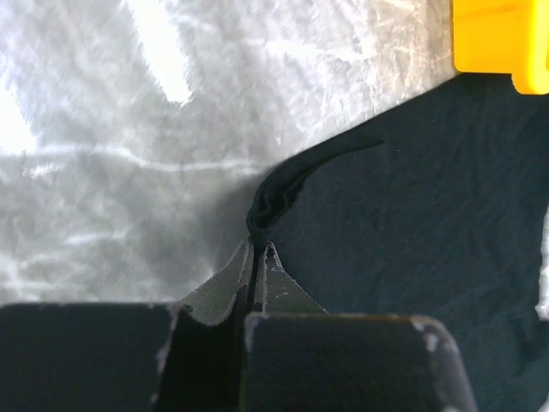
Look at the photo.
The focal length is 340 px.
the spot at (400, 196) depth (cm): 25.0
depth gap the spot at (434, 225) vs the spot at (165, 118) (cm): 11.1
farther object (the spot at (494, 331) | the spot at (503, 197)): spot at (494, 331)
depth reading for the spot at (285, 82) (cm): 18.7
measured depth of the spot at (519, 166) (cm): 30.4
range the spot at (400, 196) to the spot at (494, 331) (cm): 22.9
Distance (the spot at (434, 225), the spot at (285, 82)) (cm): 17.6
